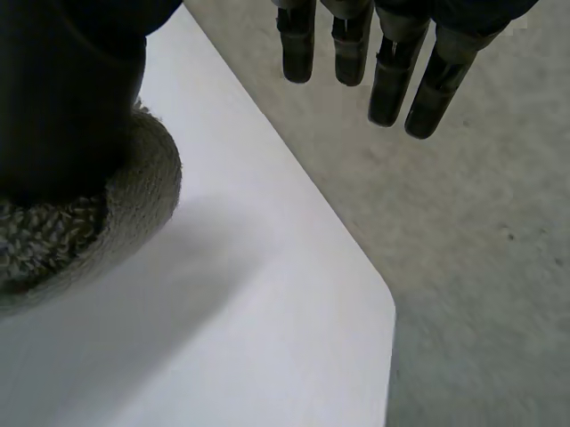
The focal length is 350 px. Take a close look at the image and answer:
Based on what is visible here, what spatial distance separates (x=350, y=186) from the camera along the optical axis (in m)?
0.61

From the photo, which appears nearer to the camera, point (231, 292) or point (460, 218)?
point (231, 292)

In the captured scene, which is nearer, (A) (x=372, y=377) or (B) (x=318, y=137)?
(A) (x=372, y=377)

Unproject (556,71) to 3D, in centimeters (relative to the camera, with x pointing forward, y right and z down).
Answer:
(46.5, 36.7, -18.6)

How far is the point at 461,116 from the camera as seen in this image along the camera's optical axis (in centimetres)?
51.8

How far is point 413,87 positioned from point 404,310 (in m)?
0.38

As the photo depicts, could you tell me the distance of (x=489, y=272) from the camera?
0.56m

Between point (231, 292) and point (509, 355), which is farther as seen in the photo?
point (509, 355)

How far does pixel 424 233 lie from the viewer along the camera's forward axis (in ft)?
1.91

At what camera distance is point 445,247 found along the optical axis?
1.892ft

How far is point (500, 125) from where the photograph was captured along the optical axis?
504mm

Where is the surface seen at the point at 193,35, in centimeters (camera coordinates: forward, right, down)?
(57.8, -14.6, -29.1)

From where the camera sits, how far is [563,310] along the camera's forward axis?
53.7 centimetres

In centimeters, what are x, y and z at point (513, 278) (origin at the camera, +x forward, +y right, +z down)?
(55.1, 36.7, 10.8)

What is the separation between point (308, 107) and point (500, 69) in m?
0.28

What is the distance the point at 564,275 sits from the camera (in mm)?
525

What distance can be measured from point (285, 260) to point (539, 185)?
387 mm

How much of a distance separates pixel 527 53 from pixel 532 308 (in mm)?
383

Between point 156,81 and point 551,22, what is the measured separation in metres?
0.52

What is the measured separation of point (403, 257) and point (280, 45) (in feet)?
1.36

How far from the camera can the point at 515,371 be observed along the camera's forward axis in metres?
0.59
